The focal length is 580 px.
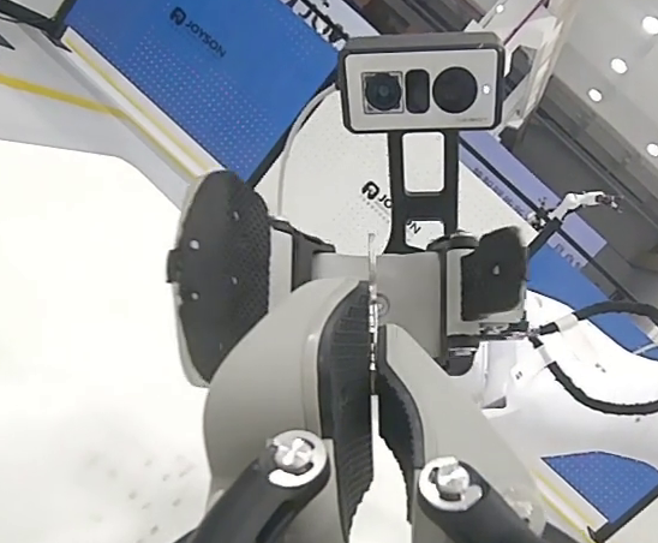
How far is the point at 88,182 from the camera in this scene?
641mm

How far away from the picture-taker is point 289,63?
11.451 feet

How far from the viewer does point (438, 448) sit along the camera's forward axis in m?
0.094

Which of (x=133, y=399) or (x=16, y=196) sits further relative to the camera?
(x=16, y=196)

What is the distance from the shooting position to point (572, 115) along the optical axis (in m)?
6.758

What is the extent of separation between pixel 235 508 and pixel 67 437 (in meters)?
0.303

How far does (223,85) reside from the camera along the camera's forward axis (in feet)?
11.825

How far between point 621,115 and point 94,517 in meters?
7.308

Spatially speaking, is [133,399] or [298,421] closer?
[298,421]

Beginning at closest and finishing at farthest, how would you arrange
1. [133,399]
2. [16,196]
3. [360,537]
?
[133,399] → [360,537] → [16,196]

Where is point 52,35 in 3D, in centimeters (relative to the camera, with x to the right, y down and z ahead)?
(-167.5, -142.3, 377.7)

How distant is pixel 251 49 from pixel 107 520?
353.0 centimetres

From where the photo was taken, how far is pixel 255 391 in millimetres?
99

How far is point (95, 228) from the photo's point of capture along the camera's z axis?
57.5 cm

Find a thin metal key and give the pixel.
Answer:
(374, 297)

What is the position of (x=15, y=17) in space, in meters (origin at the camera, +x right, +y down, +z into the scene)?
(-1.740, -1.402, 3.465)

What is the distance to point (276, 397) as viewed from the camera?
0.098 metres

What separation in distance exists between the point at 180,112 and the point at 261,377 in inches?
150.98
